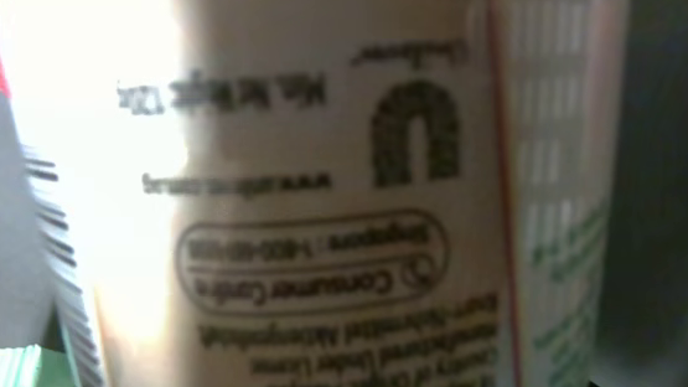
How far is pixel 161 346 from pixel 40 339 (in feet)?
0.25

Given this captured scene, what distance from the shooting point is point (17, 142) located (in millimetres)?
90

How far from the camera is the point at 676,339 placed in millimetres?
97

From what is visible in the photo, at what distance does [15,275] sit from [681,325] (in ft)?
0.53

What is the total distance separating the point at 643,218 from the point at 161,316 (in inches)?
3.97

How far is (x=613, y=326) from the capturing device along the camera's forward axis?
9.7 cm

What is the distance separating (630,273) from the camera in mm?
94

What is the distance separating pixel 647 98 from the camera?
86 mm

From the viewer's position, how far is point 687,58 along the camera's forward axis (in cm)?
8.4

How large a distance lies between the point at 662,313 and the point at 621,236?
0.073ft

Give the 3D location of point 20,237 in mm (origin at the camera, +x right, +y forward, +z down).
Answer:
(-78, 95, 11)

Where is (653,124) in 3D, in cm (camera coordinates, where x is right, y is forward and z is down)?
(6.6, 8.7, -1.5)

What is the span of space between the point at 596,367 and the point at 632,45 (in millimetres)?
75

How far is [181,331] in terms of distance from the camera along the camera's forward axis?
1.96 inches

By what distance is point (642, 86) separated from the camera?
8.5 centimetres

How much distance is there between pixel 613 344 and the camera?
9.8 centimetres

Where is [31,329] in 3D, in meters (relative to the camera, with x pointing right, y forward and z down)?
(-0.080, 0.100, 0.035)
